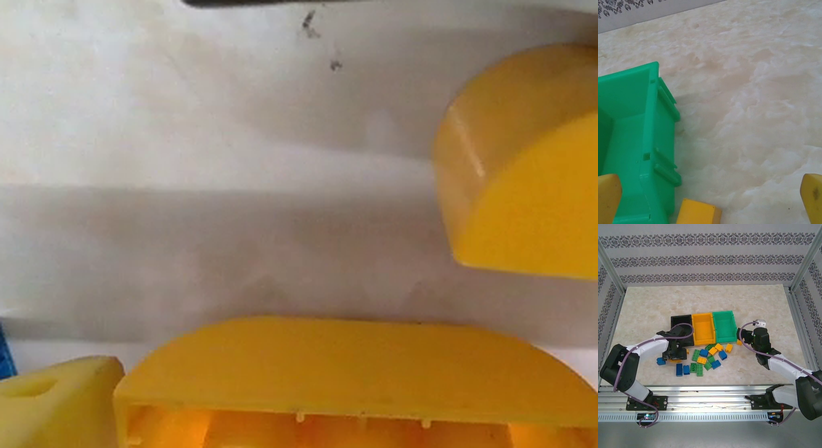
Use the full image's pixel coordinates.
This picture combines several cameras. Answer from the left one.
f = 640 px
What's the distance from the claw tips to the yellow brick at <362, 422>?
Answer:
Distance is 0.8 cm.
